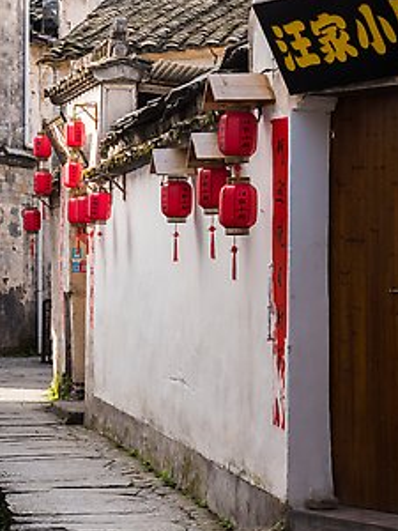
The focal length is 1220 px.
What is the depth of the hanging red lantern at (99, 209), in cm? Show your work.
Endpoints: (99, 191), (99, 223)
Actual size ≈ 36.6 cm
Size in the image = 223 - 191 = 32 px
Distance = focal length * actual size / size in the image = 1220 * 36.6 / 32 = 1395.4 cm
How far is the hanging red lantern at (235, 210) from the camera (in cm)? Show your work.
Endpoints: (238, 179), (238, 235)
Actual size ≈ 37.7 cm
Size in the image = 235 - 179 = 56 px
Distance = focal length * actual size / size in the image = 1220 * 37.7 / 56 = 821.3 cm
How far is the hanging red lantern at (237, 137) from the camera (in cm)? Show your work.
Endpoints: (237, 109), (237, 159)
Actual size ≈ 32.6 cm
Size in the image = 159 - 109 = 50 px
Distance = focal length * actual size / size in the image = 1220 * 32.6 / 50 = 795.4 cm
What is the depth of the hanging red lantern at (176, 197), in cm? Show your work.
Endpoints: (176, 177), (176, 223)
Actual size ≈ 37.2 cm
Size in the image = 223 - 177 = 46 px
Distance = focal length * actual size / size in the image = 1220 * 37.2 / 46 = 986.6 cm
